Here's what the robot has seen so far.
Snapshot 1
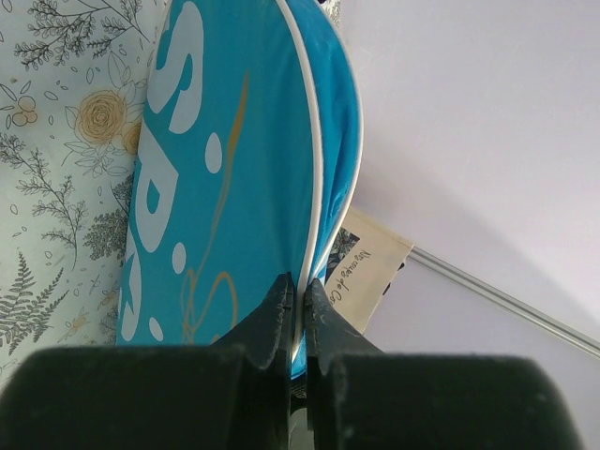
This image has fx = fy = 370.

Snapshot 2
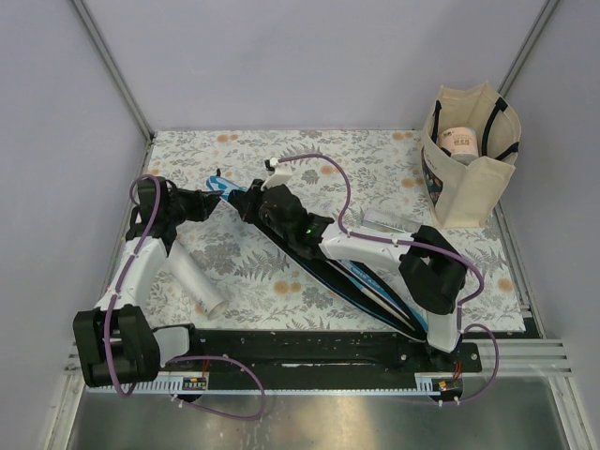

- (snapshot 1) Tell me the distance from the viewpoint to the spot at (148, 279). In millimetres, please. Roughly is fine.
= 272
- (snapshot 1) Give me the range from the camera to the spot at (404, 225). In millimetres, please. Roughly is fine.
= 954
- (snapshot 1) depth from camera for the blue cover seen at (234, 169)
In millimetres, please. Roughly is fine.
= 168
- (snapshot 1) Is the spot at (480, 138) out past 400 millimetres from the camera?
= Yes.
